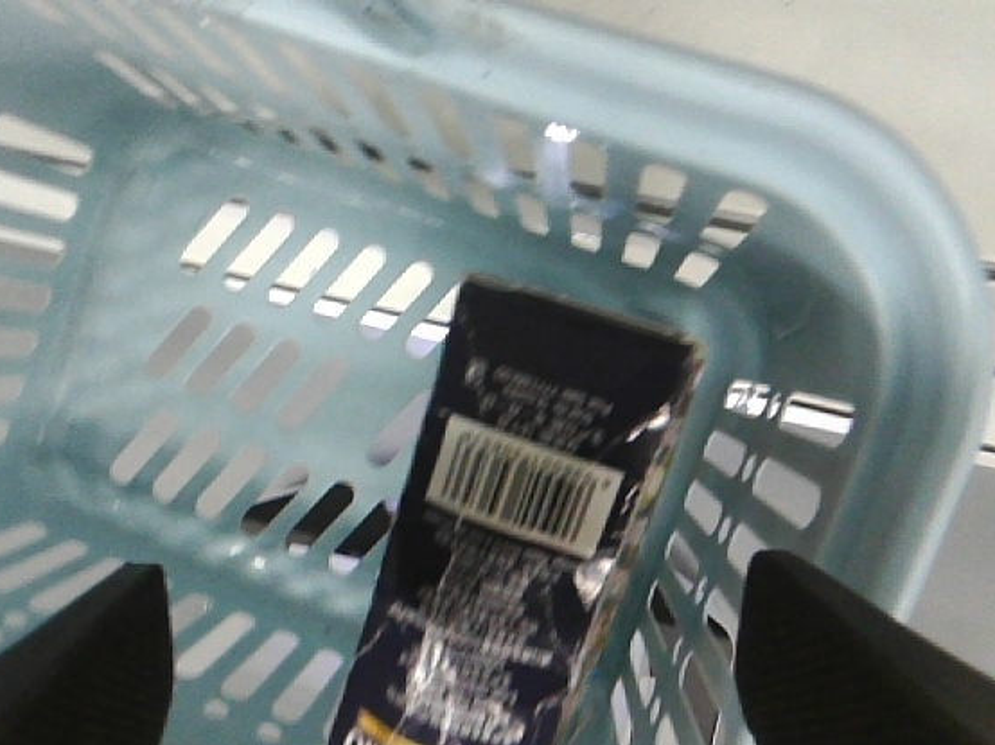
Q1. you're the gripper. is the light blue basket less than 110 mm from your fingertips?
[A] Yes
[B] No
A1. B

